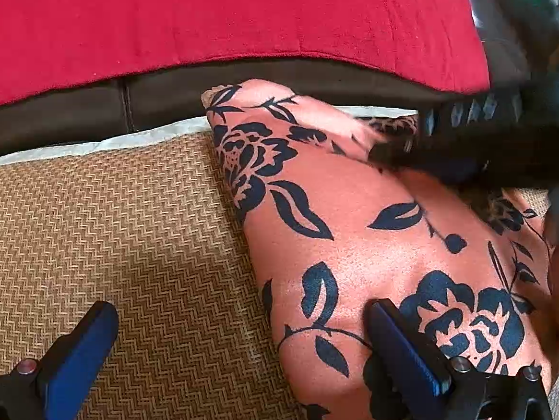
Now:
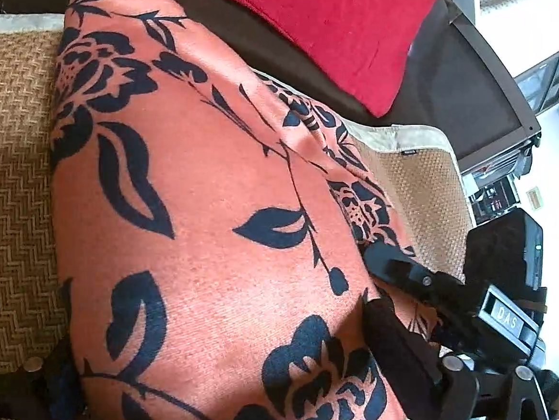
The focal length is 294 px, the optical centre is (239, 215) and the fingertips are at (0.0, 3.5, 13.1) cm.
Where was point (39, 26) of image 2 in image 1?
[177, 132]
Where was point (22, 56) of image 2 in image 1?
[176, 156]
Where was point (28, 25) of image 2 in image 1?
[167, 134]
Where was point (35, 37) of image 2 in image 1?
[179, 141]
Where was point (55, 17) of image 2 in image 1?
[186, 122]
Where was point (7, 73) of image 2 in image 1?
[170, 170]
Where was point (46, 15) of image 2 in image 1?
[176, 123]
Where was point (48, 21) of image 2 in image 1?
[182, 127]
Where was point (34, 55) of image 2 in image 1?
[186, 153]
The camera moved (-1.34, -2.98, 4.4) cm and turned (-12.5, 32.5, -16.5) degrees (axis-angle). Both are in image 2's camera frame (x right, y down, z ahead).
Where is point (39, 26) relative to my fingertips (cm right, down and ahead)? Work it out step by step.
In image 1: (177, 132)
Lens distortion: too large to triangulate
Depth by eye: about 15.9 cm
Right of the camera: about -16.2 cm
Down from the camera: about -15.3 cm
Offset = (right, down, depth) - fingertips = (-16.2, -15.3, 15.9) - (0.0, 3.5, 13.1) = (-16.2, -18.8, 2.8) cm
Between the fingers? no
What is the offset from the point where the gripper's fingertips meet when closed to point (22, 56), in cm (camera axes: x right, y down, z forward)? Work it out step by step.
In image 1: (176, 156)
Lens distortion: too large to triangulate
Depth by eye: about 14.2 cm
Right of the camera: about -15.3 cm
Down from the camera: about -11.2 cm
Offset = (right, down, depth) - fingertips = (-15.3, -11.2, 14.2) - (0.0, 3.5, 13.1) = (-15.3, -14.7, 1.1) cm
Between the fingers? no
